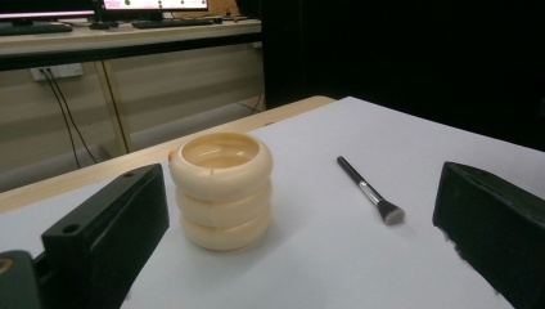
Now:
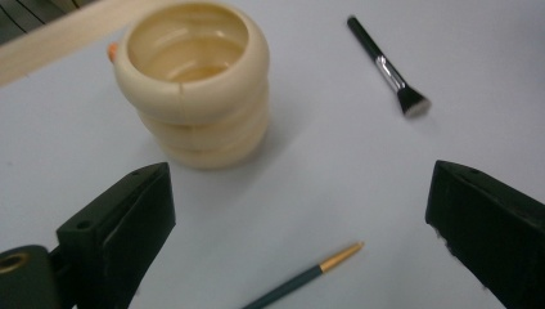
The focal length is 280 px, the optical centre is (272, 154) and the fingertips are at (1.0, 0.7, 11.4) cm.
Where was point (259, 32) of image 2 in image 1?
[266, 148]
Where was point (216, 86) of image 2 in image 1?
[235, 173]
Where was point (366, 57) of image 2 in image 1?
[351, 182]
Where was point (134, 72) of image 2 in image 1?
[183, 162]
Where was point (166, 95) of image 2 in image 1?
[201, 176]
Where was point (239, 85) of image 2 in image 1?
[250, 174]
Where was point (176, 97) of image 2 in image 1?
[207, 177]
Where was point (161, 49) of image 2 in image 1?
[202, 160]
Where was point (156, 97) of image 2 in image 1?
[194, 177]
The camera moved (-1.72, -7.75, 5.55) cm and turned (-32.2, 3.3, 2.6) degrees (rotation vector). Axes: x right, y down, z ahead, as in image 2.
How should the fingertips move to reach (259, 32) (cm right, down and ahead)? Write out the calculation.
In image 1: (266, 148)
Lens distortion: small
Corrected for the turn = (266, 148) rotated by (32.2, -3.3, -2.6) degrees = (242, -30)
Shift in y = -30 - 32 = -62 px
Pixels from centre = -30 - 154 = -184 px
Depth = (focal length * move down - pixels from centre * move ahead) / shift = (280 * (-7.75) - (-184) * 5.55) / (-62) = (-2170 - (-1021.2)) / (-62) = -1148.8 / (-62) = 18.5 cm
Right of the camera = (x - centre x) * depth / focal length = (259 - 272) * 18.5 / 280 = -0.9 cm
Down from the camera = (y - centre y) * depth / focal length = (32 - 154) * 18.5 / 280 = -8.1 cm
From the fingertips = (right, down, depth) - fingertips = (-0.9, -8.1, 18.5) - (1.0, 0.7, 11.4) = (-1.9, -8.8, 7.1) cm
Between the fingers? no
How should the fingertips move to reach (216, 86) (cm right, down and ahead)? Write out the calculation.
In image 1: (235, 173)
Lens distortion: small
Corrected for the turn = (235, 173) rotated by (32.2, -3.3, -2.6) degrees = (209, 5)
Shift in y = 5 - 86 = -81 px
Pixels from centre = 5 - 154 = -149 px
Depth = (focal length * move down - pixels from centre * move ahead) / shift = (280 * (-7.75) - (-149) * 5.55) / (-81) = (-2170 - (-826.95)) / (-81) = -1343.05 / (-81) = 16.6 cm
Right of the camera = (x - centre x) * depth / focal length = (216 - 272) * 16.6 / 280 = -3.3 cm
Down from the camera = (y - centre y) * depth / focal length = (86 - 154) * 16.6 / 280 = -4.0 cm
From the fingertips = (right, down, depth) - fingertips = (-3.3, -4.0, 16.6) - (1.0, 0.7, 11.4) = (-4.3, -4.7, 5.2) cm
Between the fingers? no
